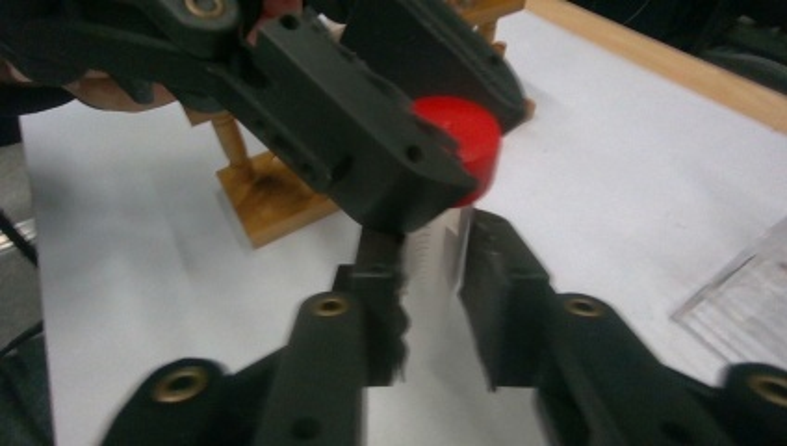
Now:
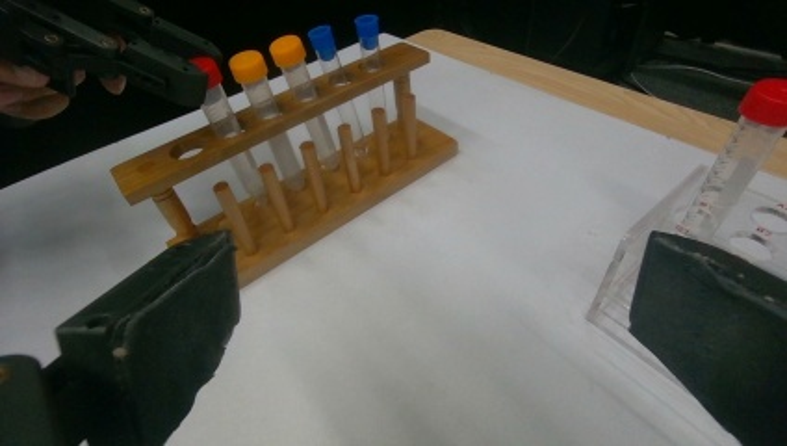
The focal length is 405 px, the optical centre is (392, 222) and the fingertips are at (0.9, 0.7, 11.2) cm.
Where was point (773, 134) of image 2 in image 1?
out of view
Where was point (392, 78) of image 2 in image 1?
[478, 23]
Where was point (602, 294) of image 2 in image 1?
[699, 299]
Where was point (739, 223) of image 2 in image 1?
out of view
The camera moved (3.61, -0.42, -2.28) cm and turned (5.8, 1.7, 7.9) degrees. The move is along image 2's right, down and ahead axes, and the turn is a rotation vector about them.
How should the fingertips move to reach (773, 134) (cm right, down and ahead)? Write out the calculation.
Same point in image 1: out of view, so can't triangulate
Depth by eye ≈ 16.9 cm
Right of the camera = (x - centre x) * depth / focal length = (773 - 392) * 16.9 / 405 = 15.9 cm
Down from the camera = (y - centre y) * depth / focal length = (134 - 222) * 16.9 / 405 = -3.7 cm
Offset = (right, down, depth) - fingertips = (15.9, -3.7, 16.9) - (0.9, 0.7, 11.2) = (15.0, -4.4, 5.7) cm
Between the fingers? no
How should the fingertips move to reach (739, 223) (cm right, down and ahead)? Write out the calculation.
Same point in image 1: out of view, so can't triangulate
Depth by eye ≈ 19.1 cm
Right of the camera = (x - centre x) * depth / focal length = (739 - 392) * 19.1 / 405 = 16.4 cm
Down from the camera = (y - centre y) * depth / focal length = (223 - 222) * 19.1 / 405 = 0.0 cm
Offset = (right, down, depth) - fingertips = (16.4, 0.0, 19.1) - (0.9, 0.7, 11.2) = (15.5, -0.7, 7.9) cm
Between the fingers? no
